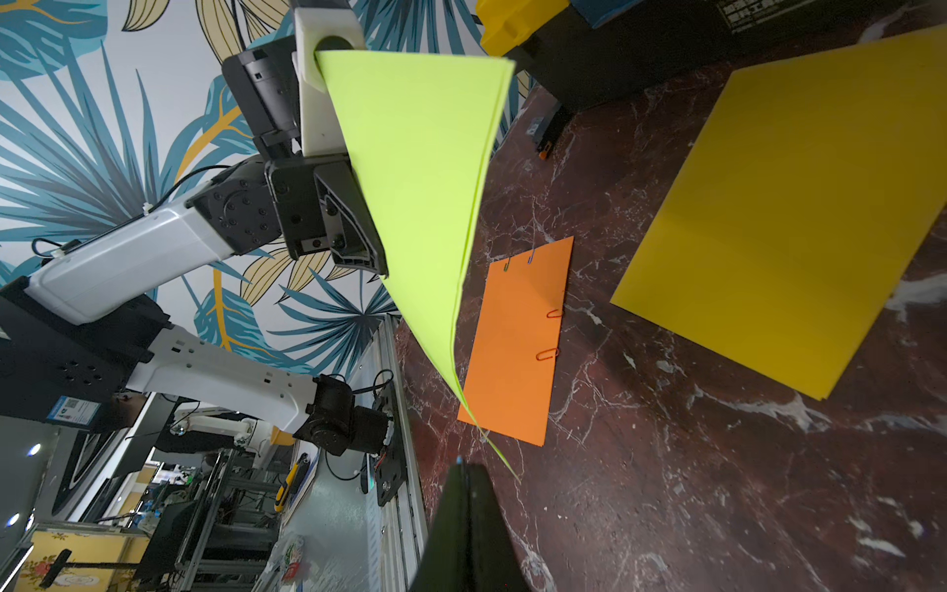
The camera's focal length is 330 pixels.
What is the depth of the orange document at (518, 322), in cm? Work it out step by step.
True span ≈ 20.8 cm
Opposite edges: (501, 433), (529, 251)
Span in the image = √((529 − 501)² + (433 − 251)²) = 184 px
Depth = focal length × true span / span in the image = 330 × 20.8 / 184 = 37.3 cm
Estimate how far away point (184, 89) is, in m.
0.540
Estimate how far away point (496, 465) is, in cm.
34.8
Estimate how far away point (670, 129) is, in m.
0.321
